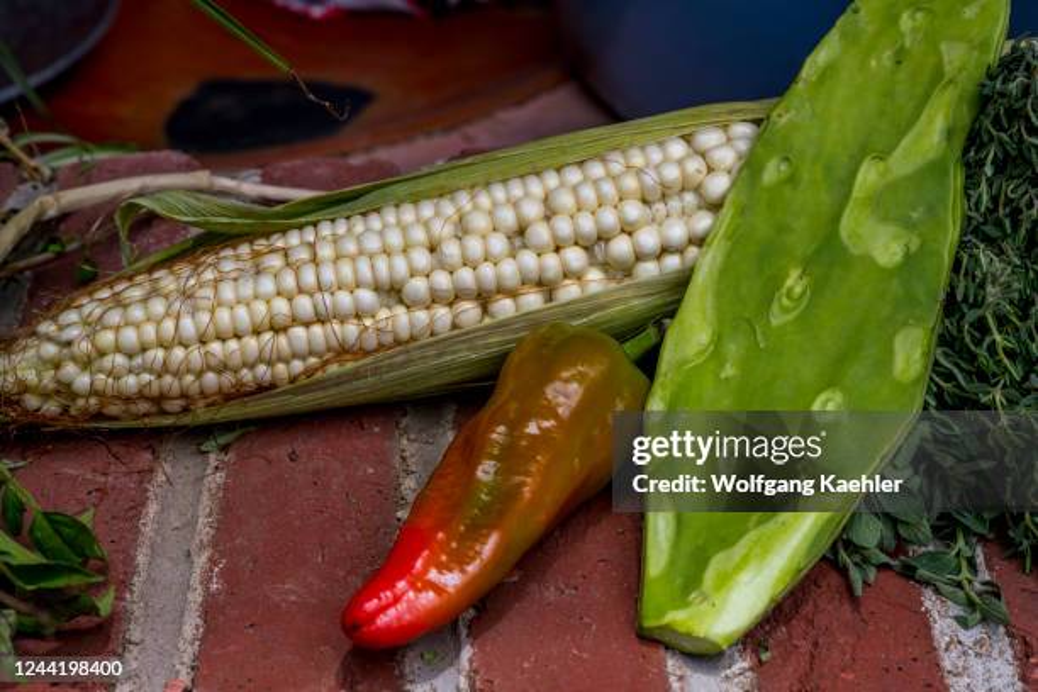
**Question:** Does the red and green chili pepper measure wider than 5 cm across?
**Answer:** no

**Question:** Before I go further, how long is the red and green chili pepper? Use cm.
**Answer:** 11.5

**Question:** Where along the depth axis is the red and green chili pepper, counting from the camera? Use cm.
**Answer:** 58.1

